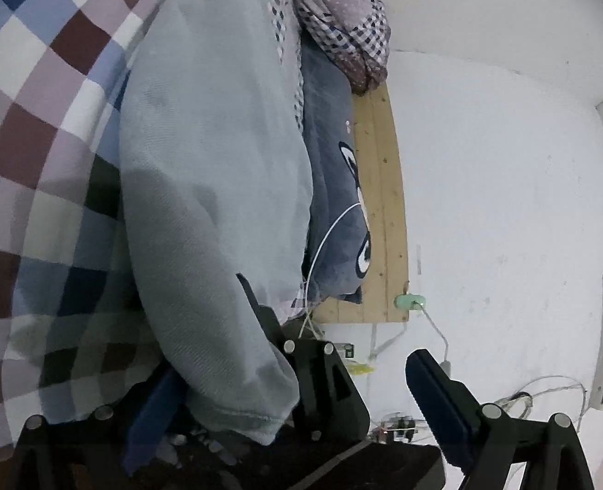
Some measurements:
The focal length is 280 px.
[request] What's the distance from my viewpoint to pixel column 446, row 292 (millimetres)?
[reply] 1119 mm.
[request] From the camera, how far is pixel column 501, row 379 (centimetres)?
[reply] 101 cm.
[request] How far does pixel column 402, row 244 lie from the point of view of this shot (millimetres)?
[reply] 1136 mm.
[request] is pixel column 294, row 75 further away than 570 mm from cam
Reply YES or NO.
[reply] YES.
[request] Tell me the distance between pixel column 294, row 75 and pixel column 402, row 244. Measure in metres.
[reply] 0.78 m.
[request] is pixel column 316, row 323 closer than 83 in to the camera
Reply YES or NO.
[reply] YES.
